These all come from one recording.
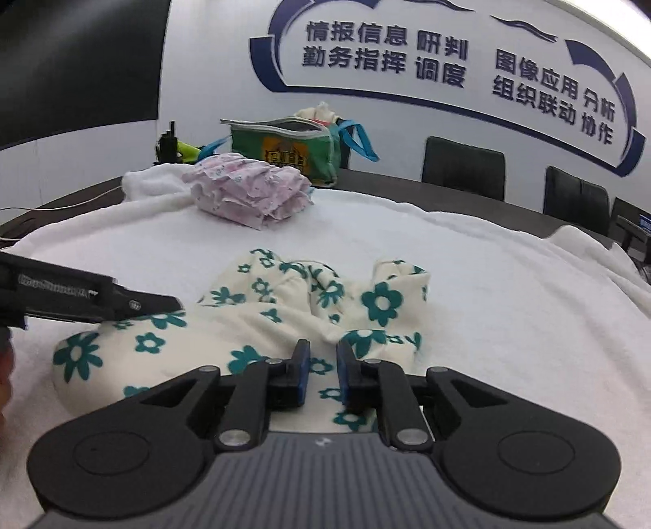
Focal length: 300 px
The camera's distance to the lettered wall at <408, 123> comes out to 217.8 centimeters.
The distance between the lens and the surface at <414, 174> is 234.9 centimeters.
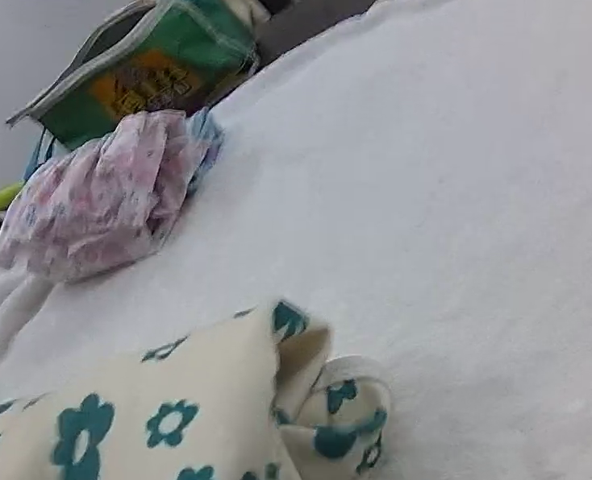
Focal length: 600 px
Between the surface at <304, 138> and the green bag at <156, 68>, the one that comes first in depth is the surface at <304, 138>.
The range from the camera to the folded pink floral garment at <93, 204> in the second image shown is 39.7 centimeters.
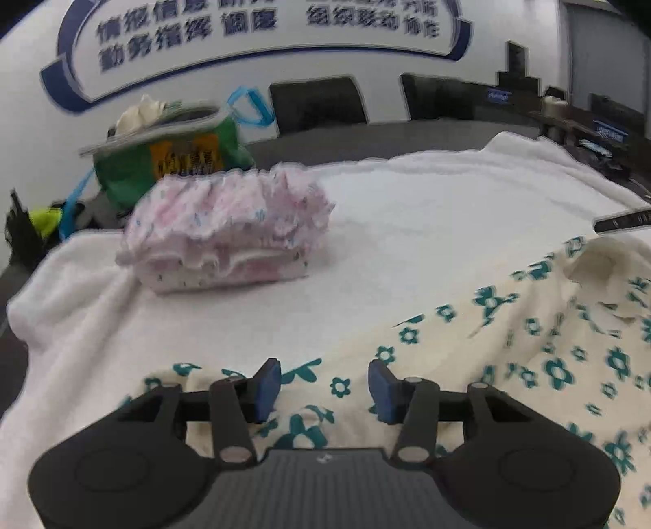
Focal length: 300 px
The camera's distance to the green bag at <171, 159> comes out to 40.0 centimeters.
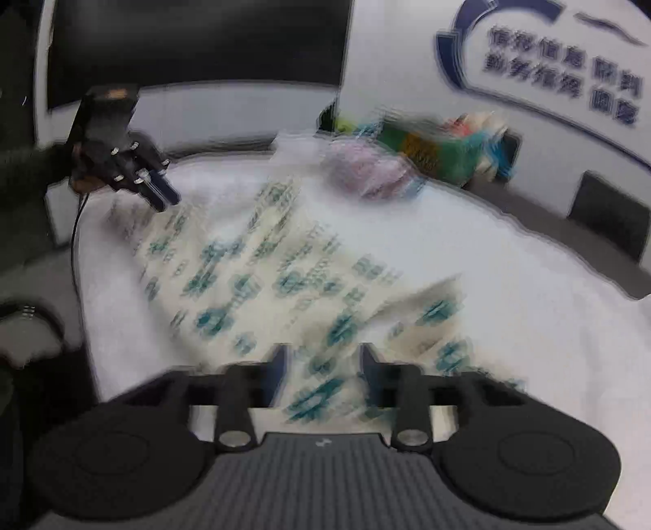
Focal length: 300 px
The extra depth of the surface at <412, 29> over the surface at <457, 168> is 143.1 centimeters.
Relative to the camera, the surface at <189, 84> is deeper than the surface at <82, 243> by 129.3 centimeters.
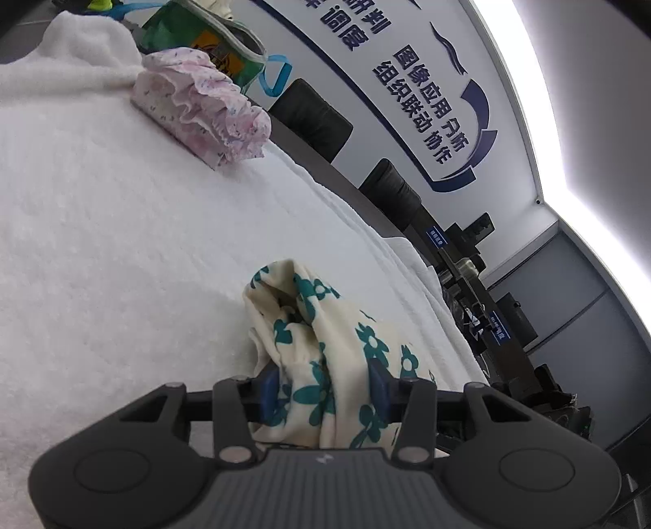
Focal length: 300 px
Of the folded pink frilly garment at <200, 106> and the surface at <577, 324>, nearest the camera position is the folded pink frilly garment at <200, 106>.
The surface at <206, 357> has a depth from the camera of 15.7 centimeters.
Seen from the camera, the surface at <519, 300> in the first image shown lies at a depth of 28.7 centimeters.
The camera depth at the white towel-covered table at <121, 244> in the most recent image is 15.0 centimeters.
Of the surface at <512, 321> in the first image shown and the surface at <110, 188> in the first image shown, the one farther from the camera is the surface at <110, 188> in the first image shown.
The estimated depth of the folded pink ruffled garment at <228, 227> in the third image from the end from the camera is 19.9 centimeters.
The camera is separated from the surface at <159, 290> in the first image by 24.5 centimeters.
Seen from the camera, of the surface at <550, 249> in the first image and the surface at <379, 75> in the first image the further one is the surface at <379, 75> in the first image.
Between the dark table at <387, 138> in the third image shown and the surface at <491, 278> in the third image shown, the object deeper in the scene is the dark table at <387, 138> in the third image shown.
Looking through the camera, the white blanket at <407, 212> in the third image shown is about 32.3 centimeters away.
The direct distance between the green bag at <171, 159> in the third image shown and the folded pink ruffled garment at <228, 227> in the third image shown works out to 31.7 centimeters.
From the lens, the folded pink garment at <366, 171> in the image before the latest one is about 47.4 centimeters away.
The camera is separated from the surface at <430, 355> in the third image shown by 15.3 centimeters.
